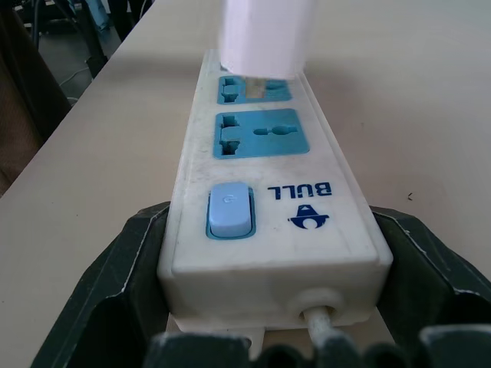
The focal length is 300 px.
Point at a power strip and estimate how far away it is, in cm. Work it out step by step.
Location: (273, 235)
Edge pixels: (174, 185), (379, 229)
Apparent size = sqrt((379 - 174)**2 + (229 - 185)**2) = 210 px
Actual size ~ 5.5 cm
Distance = focal length * actual size / apparent size = 300 * 5.5 / 210 = 7.9 cm
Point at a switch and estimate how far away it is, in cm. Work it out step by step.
Location: (229, 215)
Edge pixels: (209, 209), (250, 209)
Apparent size = 250 - 209 = 41 px
Actual size ~ 1.0 cm
Distance = focal length * actual size / apparent size = 300 * 1.0 / 41 = 7.3 cm
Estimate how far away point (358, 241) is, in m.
0.070
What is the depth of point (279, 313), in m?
0.077
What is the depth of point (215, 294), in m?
0.072
